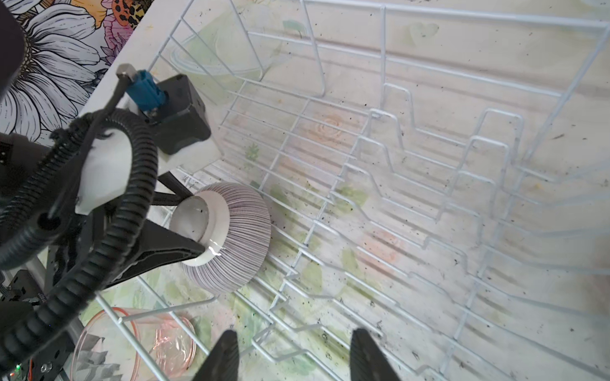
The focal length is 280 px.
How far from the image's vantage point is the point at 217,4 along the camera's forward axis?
0.52m

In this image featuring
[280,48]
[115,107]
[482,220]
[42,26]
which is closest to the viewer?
[115,107]

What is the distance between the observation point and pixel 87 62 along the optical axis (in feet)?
1.97

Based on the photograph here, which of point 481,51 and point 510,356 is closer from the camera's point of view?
point 510,356

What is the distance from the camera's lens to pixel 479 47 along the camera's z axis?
31.8cm

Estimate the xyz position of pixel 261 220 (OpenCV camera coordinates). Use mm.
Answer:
(-45, 29, 284)

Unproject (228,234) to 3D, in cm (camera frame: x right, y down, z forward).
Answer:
(-7.2, 3.9, 26.1)

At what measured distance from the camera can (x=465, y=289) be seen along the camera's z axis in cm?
25.4

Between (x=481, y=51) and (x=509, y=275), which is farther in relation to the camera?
(x=481, y=51)

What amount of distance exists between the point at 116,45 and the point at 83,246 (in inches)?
26.40

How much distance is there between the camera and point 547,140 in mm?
269

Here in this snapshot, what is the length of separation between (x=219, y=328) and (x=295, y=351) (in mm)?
93

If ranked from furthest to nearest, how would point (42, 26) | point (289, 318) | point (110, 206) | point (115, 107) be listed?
point (42, 26), point (289, 318), point (110, 206), point (115, 107)

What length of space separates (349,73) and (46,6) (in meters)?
0.61

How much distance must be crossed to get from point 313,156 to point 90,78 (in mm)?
606

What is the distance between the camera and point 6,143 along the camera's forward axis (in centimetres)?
14.9

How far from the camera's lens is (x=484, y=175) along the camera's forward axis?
0.28 m

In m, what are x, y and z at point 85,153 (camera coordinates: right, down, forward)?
(-0.118, -0.019, 0.144)

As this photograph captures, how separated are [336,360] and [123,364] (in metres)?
0.27

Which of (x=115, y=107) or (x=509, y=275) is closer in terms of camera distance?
(x=115, y=107)

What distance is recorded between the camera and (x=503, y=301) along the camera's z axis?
0.24 m

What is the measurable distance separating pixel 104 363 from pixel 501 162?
50.1cm

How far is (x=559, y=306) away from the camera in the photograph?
231mm
